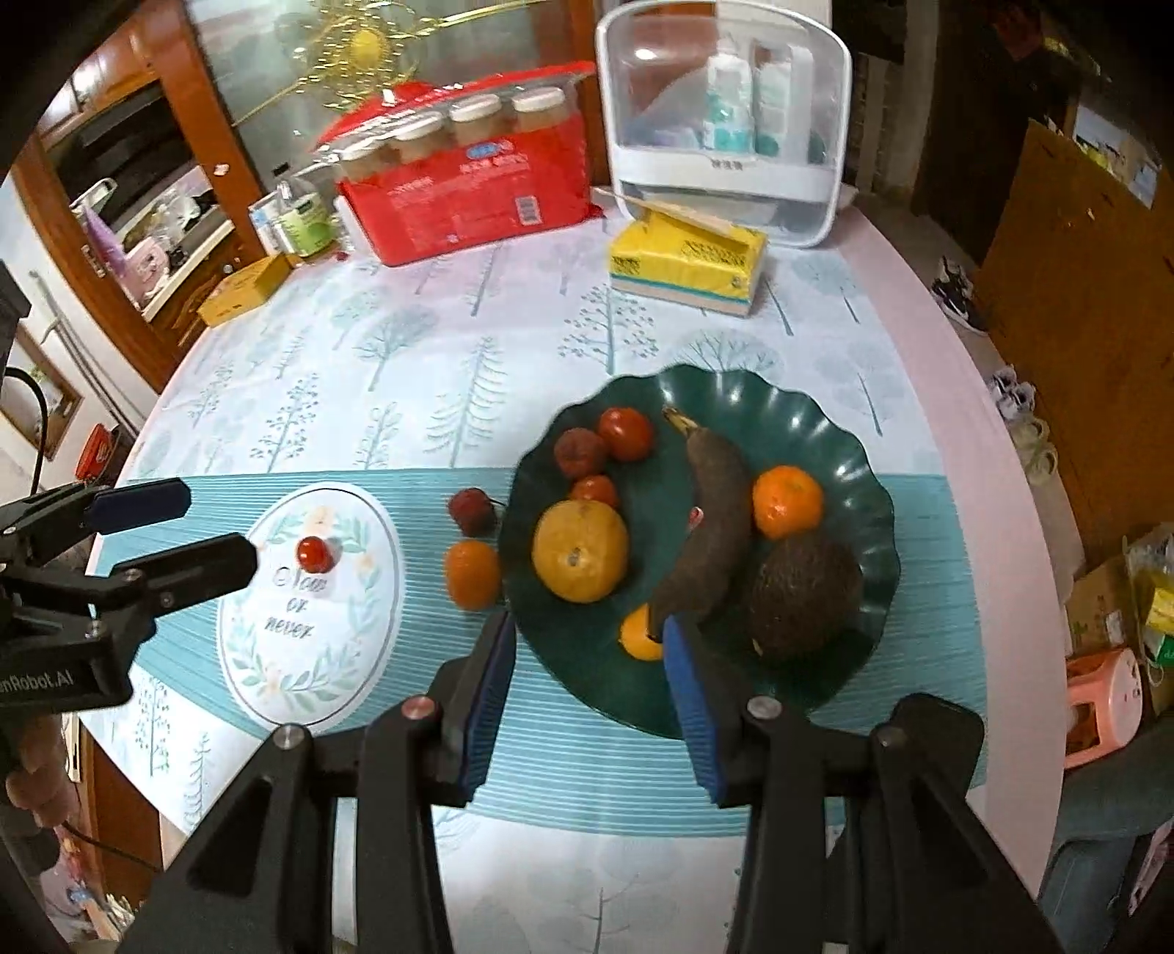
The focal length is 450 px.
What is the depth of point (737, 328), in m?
0.354
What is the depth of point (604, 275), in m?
0.413
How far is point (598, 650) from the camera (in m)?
0.228
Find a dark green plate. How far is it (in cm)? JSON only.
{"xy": [776, 425], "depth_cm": 28.3}
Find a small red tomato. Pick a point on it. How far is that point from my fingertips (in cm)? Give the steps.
Where the fingertips would meet: at (592, 628), depth ≈ 12.9 cm
Small red tomato: at (629, 435), depth ≈ 27.6 cm
Ahead = object depth - fingertip depth = 27.6 - 12.9 = 14.7 cm
Right of the fingertips ≈ 2.5 cm
Down from the fingertips ≈ -7.9 cm
Distance = √(ahead² + right² + down²) = √(14.7² + 2.5² + (-7.9)²) = 16.9 cm
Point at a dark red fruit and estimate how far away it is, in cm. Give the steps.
Position in the image: (470, 508)
Edge pixels: (459, 490), (487, 533)
Span in the image = √((487 - 459)² + (533 - 490)²) = 51 px
True span ≈ 3.2 cm
Distance = focal length × true span / span in the image = 450 × 3.2 / 51 = 28.2 cm
